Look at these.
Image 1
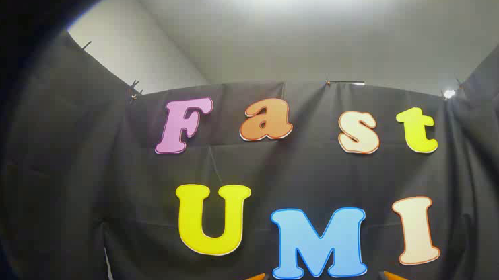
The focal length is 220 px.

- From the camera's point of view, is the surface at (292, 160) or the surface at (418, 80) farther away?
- the surface at (418, 80)
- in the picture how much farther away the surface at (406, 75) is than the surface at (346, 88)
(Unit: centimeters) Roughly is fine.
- 122 cm
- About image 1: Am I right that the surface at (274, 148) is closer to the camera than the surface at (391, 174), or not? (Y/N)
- N
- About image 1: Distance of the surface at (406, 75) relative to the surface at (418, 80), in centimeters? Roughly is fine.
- 20 cm
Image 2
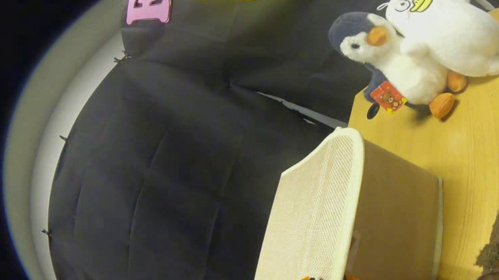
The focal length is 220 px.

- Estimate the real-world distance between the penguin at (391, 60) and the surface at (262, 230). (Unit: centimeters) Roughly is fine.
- 86 cm
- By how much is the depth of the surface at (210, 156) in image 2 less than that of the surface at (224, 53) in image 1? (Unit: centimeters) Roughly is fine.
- 198 cm
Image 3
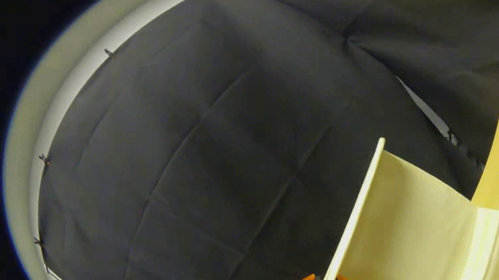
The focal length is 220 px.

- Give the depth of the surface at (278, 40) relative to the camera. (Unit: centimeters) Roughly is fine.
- 75 cm
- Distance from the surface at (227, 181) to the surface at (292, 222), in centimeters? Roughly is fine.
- 26 cm
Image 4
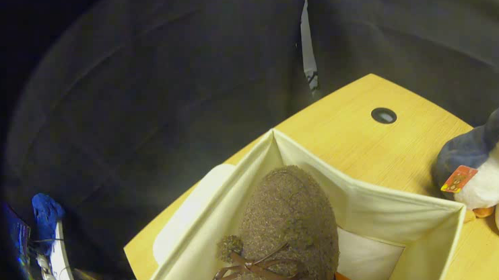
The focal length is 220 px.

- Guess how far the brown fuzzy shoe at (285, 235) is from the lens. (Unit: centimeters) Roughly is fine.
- 11 cm
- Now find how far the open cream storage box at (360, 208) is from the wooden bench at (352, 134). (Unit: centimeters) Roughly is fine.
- 27 cm
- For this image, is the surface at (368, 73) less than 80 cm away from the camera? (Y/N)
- Y
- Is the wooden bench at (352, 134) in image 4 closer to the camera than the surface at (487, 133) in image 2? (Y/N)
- N
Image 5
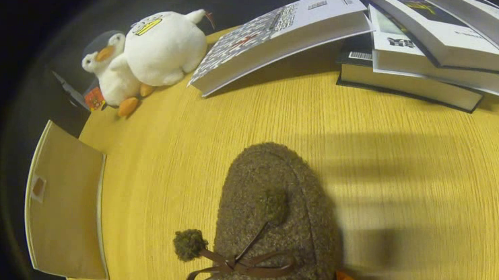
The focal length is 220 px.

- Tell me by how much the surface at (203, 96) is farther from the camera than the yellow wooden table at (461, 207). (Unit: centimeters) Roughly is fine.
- 21 cm
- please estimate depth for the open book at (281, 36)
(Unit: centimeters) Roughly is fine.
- 22 cm
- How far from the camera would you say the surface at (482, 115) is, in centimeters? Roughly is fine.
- 15 cm
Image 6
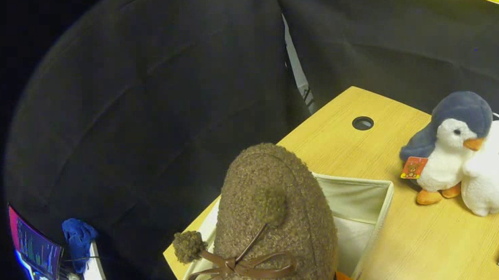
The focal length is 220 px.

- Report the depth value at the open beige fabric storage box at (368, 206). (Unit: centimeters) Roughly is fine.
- 26 cm
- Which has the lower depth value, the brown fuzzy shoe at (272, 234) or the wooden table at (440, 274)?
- the brown fuzzy shoe
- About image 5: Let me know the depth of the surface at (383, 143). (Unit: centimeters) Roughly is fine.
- 19 cm
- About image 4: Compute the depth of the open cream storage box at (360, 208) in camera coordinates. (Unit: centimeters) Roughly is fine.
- 17 cm
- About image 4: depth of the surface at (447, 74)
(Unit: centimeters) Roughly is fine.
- 36 cm
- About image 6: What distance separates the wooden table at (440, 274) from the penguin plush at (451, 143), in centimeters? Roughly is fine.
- 26 cm
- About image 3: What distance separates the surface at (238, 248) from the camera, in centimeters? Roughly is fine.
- 66 cm
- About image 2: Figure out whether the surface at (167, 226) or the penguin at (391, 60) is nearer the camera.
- the penguin at (391, 60)
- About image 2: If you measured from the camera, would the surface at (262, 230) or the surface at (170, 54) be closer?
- the surface at (262, 230)
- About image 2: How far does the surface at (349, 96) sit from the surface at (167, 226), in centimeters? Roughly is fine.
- 98 cm
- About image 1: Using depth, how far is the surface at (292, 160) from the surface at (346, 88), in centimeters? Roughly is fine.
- 57 cm
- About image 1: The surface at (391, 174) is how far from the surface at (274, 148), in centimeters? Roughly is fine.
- 50 cm
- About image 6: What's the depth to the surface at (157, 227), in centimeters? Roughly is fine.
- 93 cm
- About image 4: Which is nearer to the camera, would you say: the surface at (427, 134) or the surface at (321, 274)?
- the surface at (321, 274)
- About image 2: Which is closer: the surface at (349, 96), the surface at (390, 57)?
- the surface at (390, 57)
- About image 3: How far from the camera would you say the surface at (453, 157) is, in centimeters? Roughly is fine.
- 65 cm
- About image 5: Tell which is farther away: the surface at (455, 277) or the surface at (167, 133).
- the surface at (167, 133)
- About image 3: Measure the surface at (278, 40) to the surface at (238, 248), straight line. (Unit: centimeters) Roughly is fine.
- 85 cm
